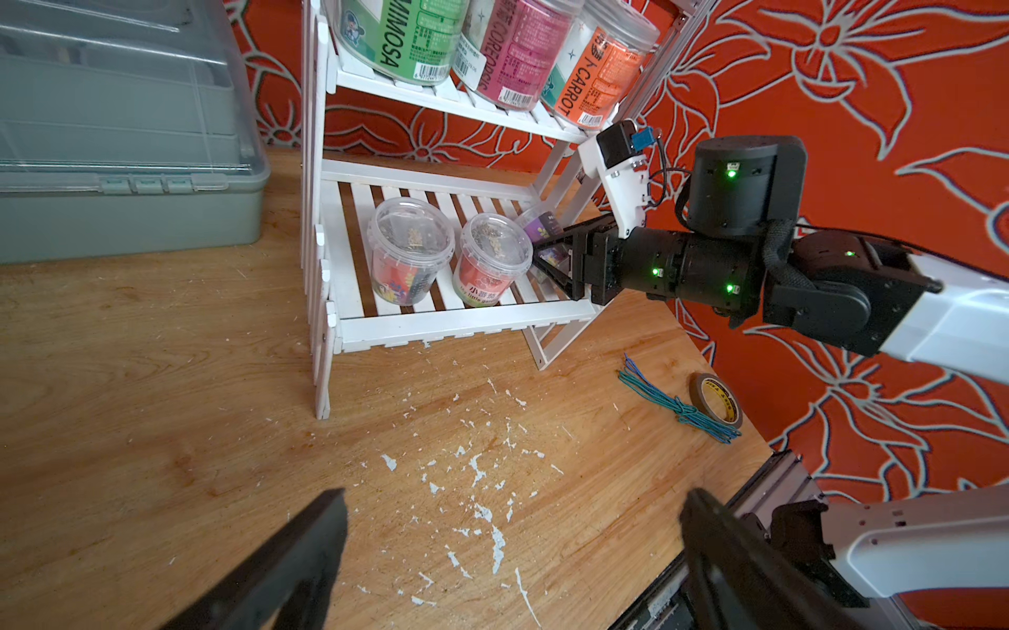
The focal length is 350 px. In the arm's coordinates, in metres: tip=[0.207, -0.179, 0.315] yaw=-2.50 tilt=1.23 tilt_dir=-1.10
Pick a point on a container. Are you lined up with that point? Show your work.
Container: at (411, 234)
Spot straight below the gripper: (359, 594)
Offset right in the picture ≈ -0.040 m, after correcting for the viewing angle (in raw pixels, the point is right of the landing spot)
Offset up in the picture ≈ 0.209 m
Picture right, in the arm's axes = (cos(yaw), sin(yaw)) = (cos(-2.50), sin(-2.50)) = (-0.801, -0.598)
Picture up, in the arm's axes = (-sin(yaw), cos(yaw)) = (0.598, -0.801)
Move = offset right * picture right + offset up * picture up = -0.040 * (-0.801, -0.598) + 0.209 * (0.598, -0.801) = (0.157, -0.143) m
New position = tip + move = (0.207, -0.179) + (0.157, -0.143) = (0.364, -0.322) m
Length of the move = sqrt(0.157^2 + (-0.143)^2) = 0.212 m
Lined up (within 0.02 m)? 0.212 >= 0.02, so no
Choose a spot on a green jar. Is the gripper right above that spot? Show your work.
Green jar: at (401, 35)
Spot straight below the gripper: (359, 594)
Offset right in the picture ≈ -0.080 m, after correcting for the viewing angle (in raw pixels, the point is right of the landing spot)
Offset up in the picture ≈ 0.243 m
Picture right, in the arm's axes = (cos(yaw), sin(yaw)) = (cos(-2.50), sin(-2.50)) = (-0.801, -0.598)
Picture up, in the arm's axes = (-sin(yaw), cos(yaw)) = (0.598, -0.801)
Move = offset right * picture right + offset up * picture up = -0.080 * (-0.801, -0.598) + 0.243 * (0.598, -0.801) = (0.209, -0.147) m
New position = tip + move = (0.207, -0.179) + (0.209, -0.147) = (0.416, -0.326) m
Length of the move = sqrt(0.209^2 + (-0.147)^2) = 0.256 m
Lined up (within 0.02 m)? 0.256 >= 0.02, so no
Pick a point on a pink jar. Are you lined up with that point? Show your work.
Pink jar: at (513, 31)
Spot straight below the gripper: (359, 594)
Offset right in the picture ≈ -0.013 m, after correcting for the viewing angle (in raw pixels, the point is right of the landing spot)
Offset up in the picture ≈ 0.280 m
Picture right, in the arm's axes = (cos(yaw), sin(yaw)) = (cos(-2.50), sin(-2.50)) = (-0.801, -0.598)
Picture up, in the arm's axes = (-sin(yaw), cos(yaw)) = (0.598, -0.801)
Move = offset right * picture right + offset up * picture up = -0.013 * (-0.801, -0.598) + 0.280 * (0.598, -0.801) = (0.178, -0.217) m
New position = tip + move = (0.207, -0.179) + (0.178, -0.217) = (0.385, -0.396) m
Length of the move = sqrt(0.178^2 + (-0.217)^2) = 0.281 m
Lined up (within 0.02 m)? 0.281 >= 0.02, so no
